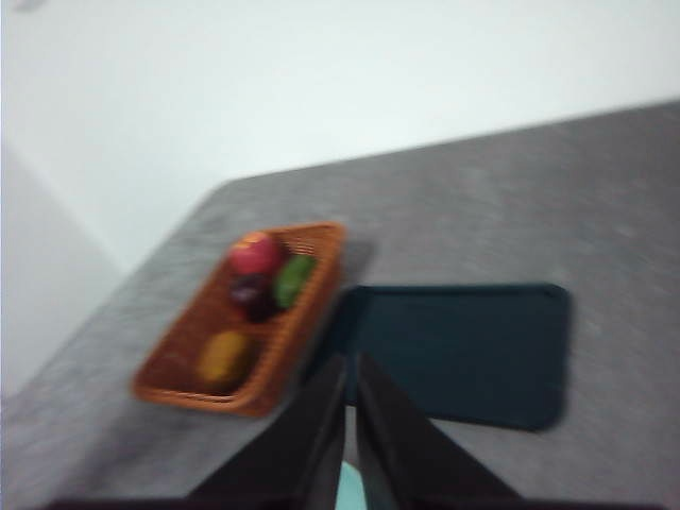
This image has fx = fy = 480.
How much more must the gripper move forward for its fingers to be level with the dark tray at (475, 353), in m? Something like 0.297 m.
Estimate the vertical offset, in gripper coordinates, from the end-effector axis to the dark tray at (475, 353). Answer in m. Move the gripper 0.188 m down.
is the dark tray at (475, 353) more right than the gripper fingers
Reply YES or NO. YES
